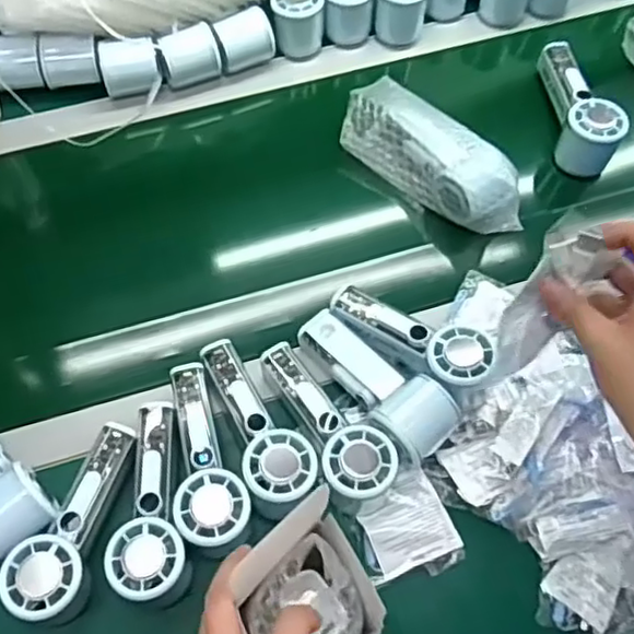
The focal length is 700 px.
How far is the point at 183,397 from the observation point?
22.99 inches

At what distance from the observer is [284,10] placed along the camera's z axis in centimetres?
74.6

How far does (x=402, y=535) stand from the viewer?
1.871 ft

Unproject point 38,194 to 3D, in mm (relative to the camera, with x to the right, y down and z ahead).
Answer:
(-347, -153, 848)

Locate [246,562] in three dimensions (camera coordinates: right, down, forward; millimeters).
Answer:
(-38, 129, 371)

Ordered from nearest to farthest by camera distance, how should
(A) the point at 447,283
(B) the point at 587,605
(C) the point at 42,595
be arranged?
(C) the point at 42,595 → (B) the point at 587,605 → (A) the point at 447,283

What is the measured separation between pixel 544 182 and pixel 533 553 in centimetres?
41.1

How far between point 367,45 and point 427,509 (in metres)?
0.523

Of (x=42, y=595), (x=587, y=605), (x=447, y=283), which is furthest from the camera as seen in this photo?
(x=447, y=283)

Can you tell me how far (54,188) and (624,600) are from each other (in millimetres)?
738

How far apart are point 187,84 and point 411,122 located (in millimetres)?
248

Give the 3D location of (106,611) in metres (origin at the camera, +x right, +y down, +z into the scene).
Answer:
(-0.164, 0.228, 0.538)

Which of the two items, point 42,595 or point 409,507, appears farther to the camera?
point 409,507

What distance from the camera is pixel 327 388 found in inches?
24.57

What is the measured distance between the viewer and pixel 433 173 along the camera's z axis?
2.282 feet

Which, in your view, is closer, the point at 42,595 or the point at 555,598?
the point at 42,595

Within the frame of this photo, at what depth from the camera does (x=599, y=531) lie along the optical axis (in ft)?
1.838

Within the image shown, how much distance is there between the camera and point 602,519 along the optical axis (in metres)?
0.564

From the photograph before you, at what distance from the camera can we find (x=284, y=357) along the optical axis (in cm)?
60.5

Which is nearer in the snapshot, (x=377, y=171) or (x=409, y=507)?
(x=409, y=507)

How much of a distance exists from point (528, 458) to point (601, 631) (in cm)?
13.4

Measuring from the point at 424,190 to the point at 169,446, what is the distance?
0.356 m

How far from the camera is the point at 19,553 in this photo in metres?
0.502
